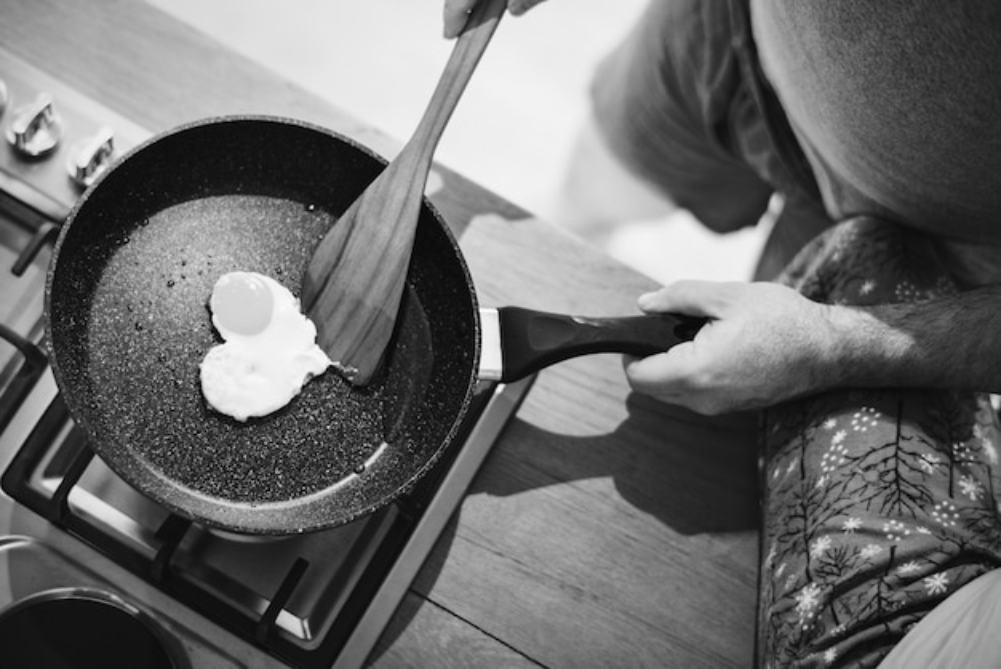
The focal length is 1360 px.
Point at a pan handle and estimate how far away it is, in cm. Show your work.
Position in the image: (571, 338)
Edges: (483, 346), (704, 324)
Apparent span = sqrt((704 - 483)^2 + (346 - 324)^2) = 222 px
Actual span ≈ 14.4 cm
Distance = focal length * actual span / apparent span = 1360 * 14.4 / 222 = 88.2 cm
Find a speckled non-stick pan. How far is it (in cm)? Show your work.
Position in the image: (170, 328)
Edges: (69, 218), (448, 444)
Apparent span = sqrt((448 - 69)^2 + (444 - 218)^2) = 441 px
Actual span ≈ 29.4 cm
Distance = focal length * actual span / apparent span = 1360 * 29.4 / 441 = 90.7 cm
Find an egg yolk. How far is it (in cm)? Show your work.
Position in the image: (242, 303)
Edges: (218, 282), (266, 327)
Apparent span = sqrt((266 - 218)^2 + (327 - 282)^2) = 66 px
Actual span ≈ 4.3 cm
Distance = focal length * actual span / apparent span = 1360 * 4.3 / 66 = 88.6 cm
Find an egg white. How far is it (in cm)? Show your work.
Position in the image: (263, 360)
Edges: (215, 408), (306, 317)
Apparent span = sqrt((306 - 215)^2 + (408 - 317)^2) = 129 px
Actual span ≈ 8.5 cm
Distance = focal length * actual span / apparent span = 1360 * 8.5 / 129 = 89.6 cm
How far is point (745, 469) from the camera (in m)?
0.959
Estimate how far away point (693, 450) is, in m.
0.958
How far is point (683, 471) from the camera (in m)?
0.953
